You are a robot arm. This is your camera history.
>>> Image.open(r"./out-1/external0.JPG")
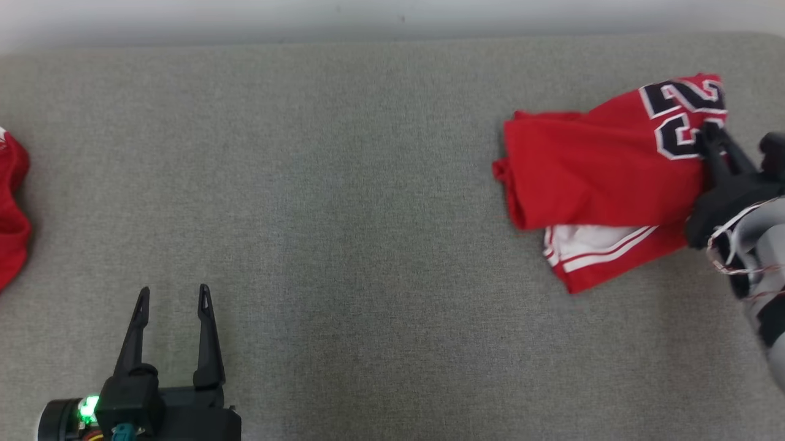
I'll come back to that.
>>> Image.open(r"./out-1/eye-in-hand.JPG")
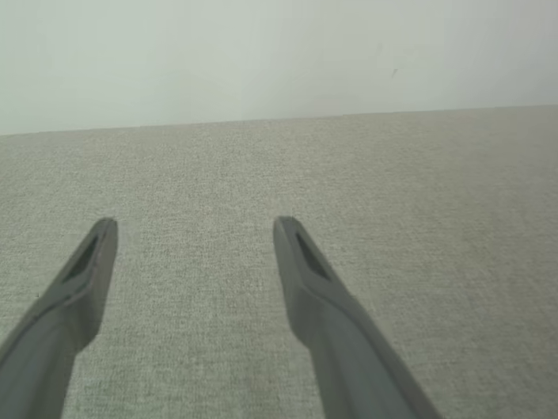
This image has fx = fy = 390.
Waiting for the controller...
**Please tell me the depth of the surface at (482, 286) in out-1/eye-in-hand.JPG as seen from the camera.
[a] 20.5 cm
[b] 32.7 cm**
a

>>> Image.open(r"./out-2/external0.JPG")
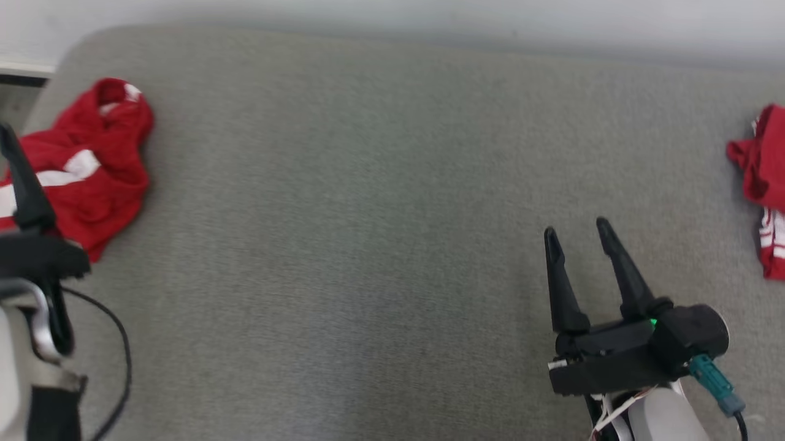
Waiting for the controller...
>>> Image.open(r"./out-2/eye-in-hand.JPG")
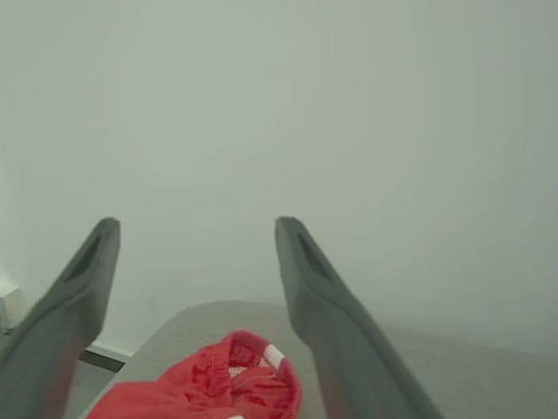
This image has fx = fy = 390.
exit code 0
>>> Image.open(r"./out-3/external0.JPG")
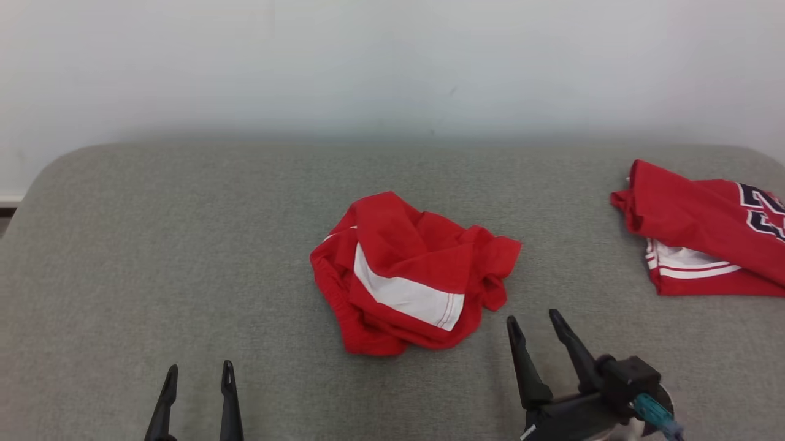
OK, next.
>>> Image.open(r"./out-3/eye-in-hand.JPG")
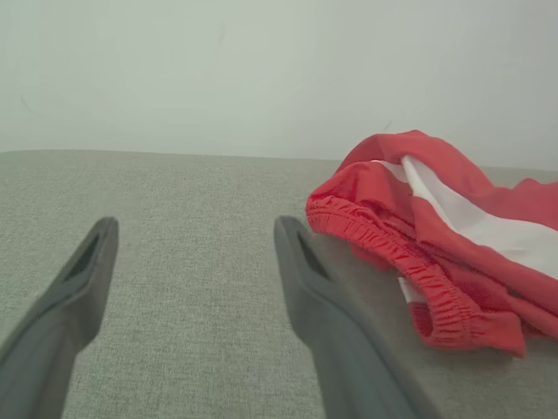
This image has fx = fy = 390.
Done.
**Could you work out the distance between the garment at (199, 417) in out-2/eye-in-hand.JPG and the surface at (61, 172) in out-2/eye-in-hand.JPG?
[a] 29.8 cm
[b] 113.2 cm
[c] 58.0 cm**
c

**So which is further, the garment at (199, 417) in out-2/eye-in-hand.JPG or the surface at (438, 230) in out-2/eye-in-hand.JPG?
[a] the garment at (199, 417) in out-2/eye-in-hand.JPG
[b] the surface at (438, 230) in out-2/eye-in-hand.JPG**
b

